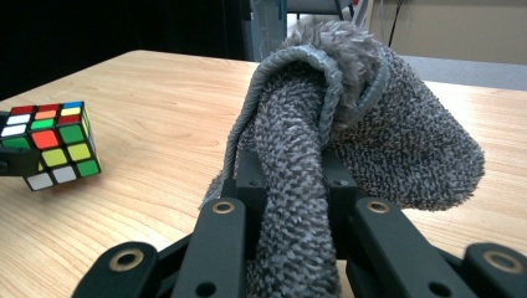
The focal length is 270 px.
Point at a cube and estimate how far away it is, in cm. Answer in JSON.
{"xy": [49, 127], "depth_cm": 22.5}
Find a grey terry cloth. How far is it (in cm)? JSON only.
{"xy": [339, 97], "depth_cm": 8.6}
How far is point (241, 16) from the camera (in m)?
1.362
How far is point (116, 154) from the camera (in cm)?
30.5
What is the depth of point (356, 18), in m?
1.534
